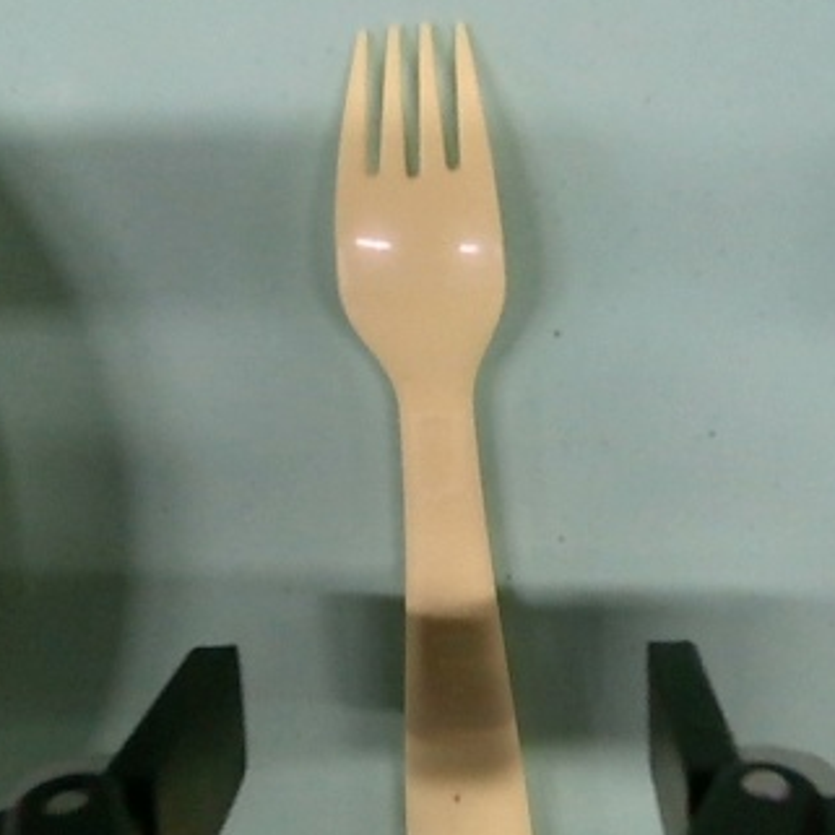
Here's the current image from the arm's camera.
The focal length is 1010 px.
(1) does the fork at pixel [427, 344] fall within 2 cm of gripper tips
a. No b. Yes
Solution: a. No
